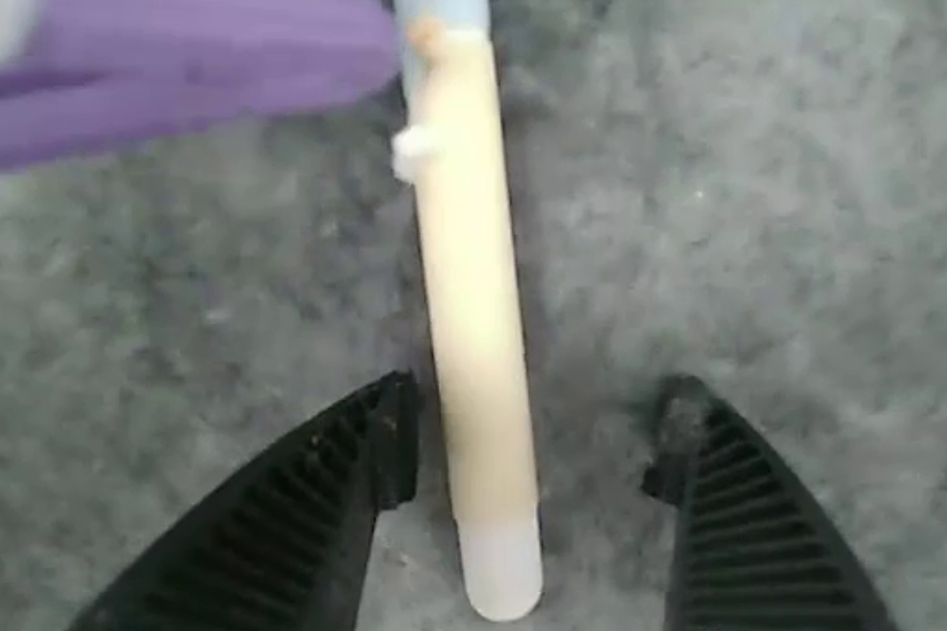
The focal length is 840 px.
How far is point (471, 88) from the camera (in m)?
0.111
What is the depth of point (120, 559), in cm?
12.7
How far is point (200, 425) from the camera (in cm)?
12.4
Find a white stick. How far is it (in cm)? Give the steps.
Location: (453, 144)
Endpoints: (419, 221), (508, 212)
Apparent span = √((508 - 419)² + (221 - 212)²) = 89 px
Real span ≈ 1.2 cm
Depth = focal length × real span / apparent span = 840 × 1.2 / 89 = 11.3 cm
